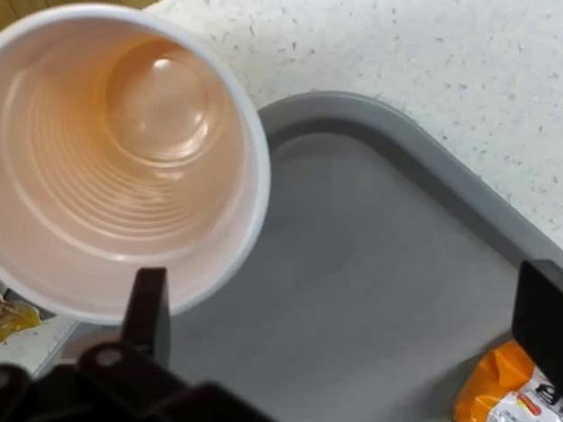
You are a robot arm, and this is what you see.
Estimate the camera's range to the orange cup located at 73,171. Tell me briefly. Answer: Approximately 237 mm.
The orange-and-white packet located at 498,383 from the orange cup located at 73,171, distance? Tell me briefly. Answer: Straight line: 210 mm.
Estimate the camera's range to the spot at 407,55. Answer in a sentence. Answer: It's roughly 285 mm from the lens.
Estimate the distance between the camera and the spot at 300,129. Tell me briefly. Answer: Estimated at 285 mm.
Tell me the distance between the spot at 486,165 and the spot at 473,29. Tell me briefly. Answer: 61 mm
